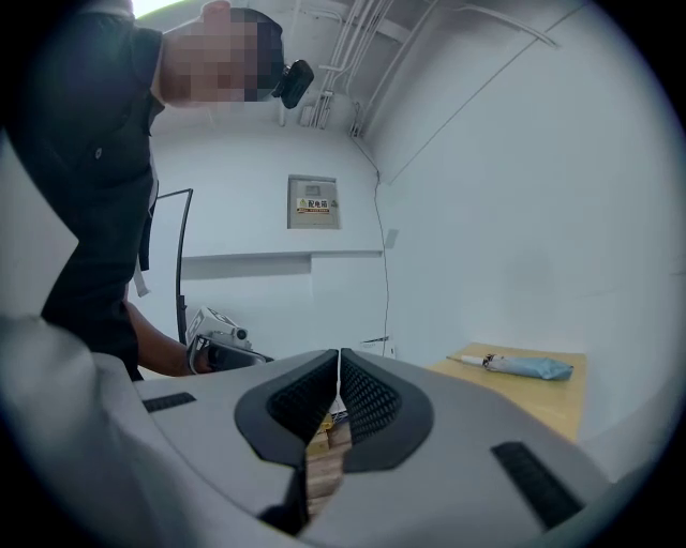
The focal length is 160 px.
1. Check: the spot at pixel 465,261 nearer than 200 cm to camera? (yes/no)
Yes.
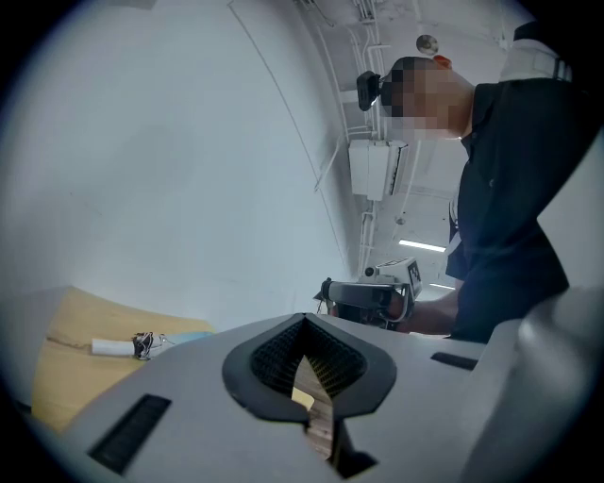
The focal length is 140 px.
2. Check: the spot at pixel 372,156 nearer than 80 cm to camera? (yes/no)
No.
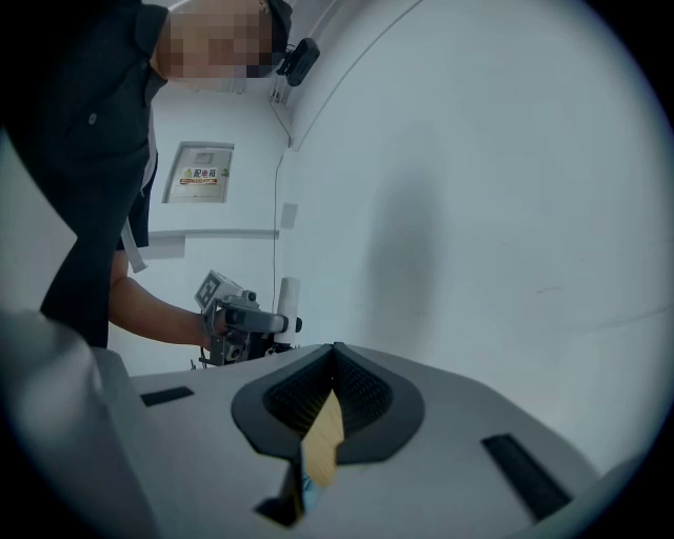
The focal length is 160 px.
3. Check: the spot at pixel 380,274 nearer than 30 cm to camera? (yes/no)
No.
